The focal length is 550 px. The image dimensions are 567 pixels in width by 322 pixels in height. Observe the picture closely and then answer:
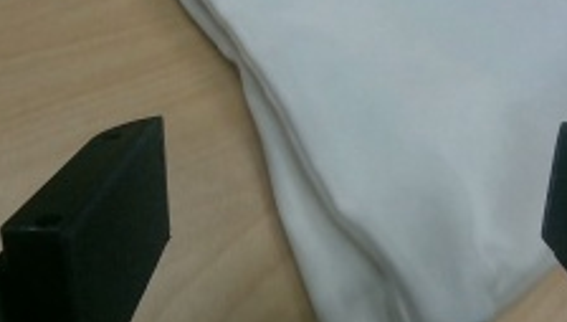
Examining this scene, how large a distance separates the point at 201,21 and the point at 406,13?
0.255 feet

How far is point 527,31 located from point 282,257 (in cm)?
13.5

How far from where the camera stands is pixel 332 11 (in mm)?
200

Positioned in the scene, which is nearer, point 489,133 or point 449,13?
point 489,133

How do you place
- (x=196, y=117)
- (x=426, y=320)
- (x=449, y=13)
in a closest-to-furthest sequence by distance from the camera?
(x=426, y=320)
(x=196, y=117)
(x=449, y=13)

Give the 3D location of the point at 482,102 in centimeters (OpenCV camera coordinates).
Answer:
(7.0, -2.1, 19.0)

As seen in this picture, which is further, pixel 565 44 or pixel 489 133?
pixel 565 44

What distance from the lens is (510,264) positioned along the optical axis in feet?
0.534

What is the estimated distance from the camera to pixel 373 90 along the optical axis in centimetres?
18.7

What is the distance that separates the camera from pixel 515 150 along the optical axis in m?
0.182

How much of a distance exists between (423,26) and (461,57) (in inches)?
0.73

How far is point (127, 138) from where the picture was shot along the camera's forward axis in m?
0.088

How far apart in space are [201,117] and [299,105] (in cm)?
3.2

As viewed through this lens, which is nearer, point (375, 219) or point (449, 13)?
point (375, 219)

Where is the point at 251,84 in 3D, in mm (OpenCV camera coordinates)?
(-10, -25, 181)

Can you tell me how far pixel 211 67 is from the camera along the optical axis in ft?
0.613

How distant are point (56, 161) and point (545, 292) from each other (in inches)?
5.83

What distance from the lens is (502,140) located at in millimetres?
183

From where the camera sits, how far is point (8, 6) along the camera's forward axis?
0.617 feet

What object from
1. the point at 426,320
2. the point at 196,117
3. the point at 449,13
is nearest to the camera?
the point at 426,320

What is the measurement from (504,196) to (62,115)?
141mm

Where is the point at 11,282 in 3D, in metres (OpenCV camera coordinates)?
(-0.033, 0.014, 0.068)

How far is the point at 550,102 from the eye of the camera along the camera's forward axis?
19.3 cm
